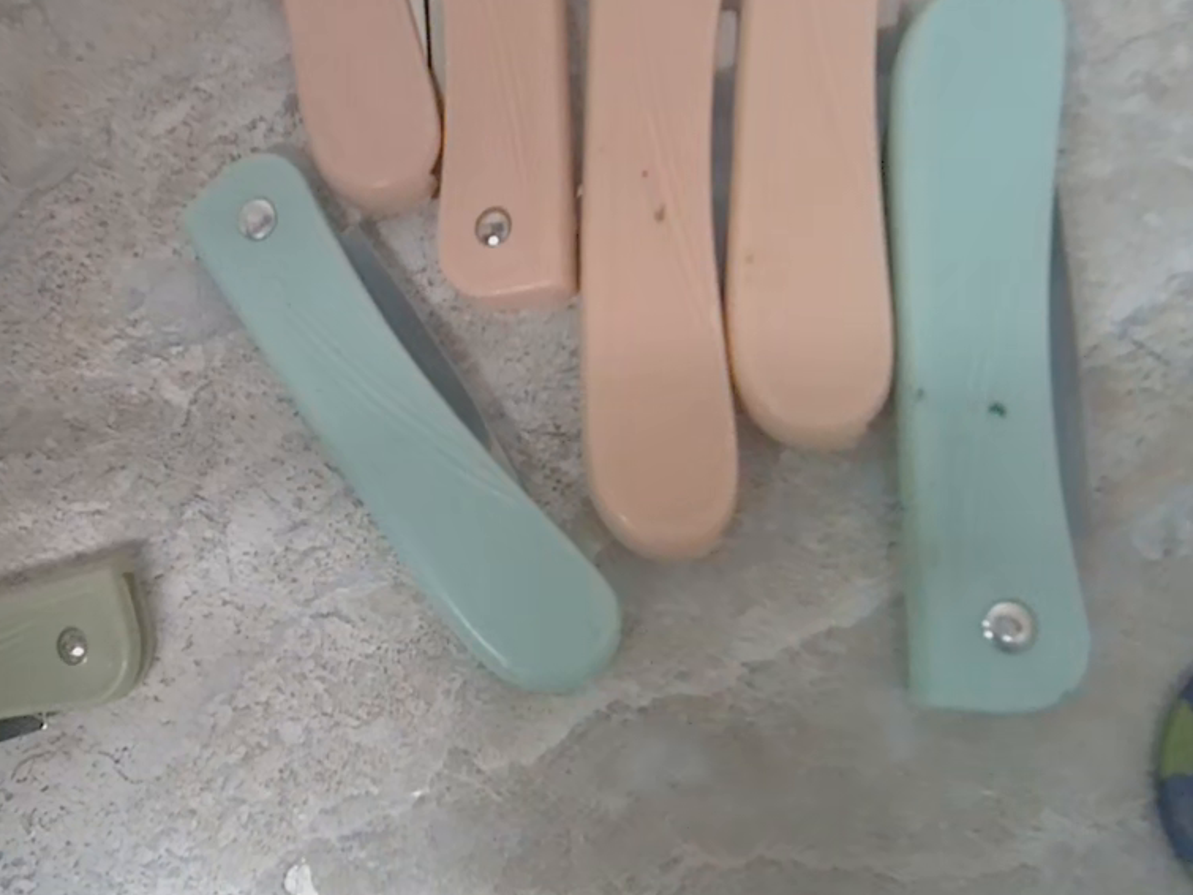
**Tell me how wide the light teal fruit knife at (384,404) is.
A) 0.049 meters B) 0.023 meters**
B)

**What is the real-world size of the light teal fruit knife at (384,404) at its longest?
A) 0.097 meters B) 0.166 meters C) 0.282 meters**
A)

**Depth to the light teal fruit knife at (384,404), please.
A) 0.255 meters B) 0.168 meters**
B)

